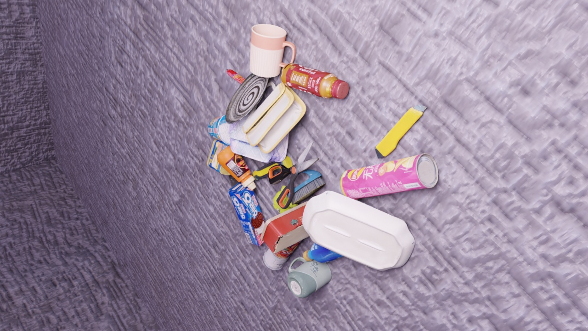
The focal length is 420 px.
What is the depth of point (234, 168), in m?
1.231
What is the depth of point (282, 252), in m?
1.226
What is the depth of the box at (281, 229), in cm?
111.5
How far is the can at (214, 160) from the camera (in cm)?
134.0
